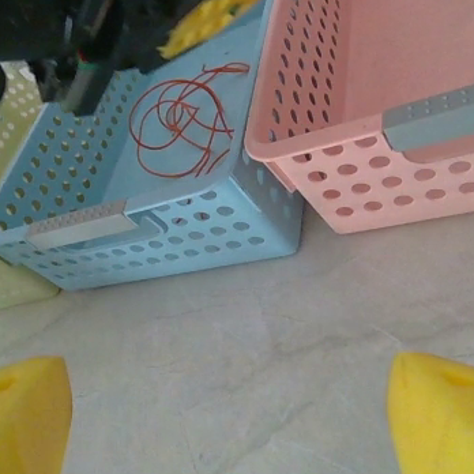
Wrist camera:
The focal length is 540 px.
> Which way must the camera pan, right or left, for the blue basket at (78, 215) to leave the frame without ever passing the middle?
right
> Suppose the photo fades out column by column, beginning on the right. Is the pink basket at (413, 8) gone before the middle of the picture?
yes
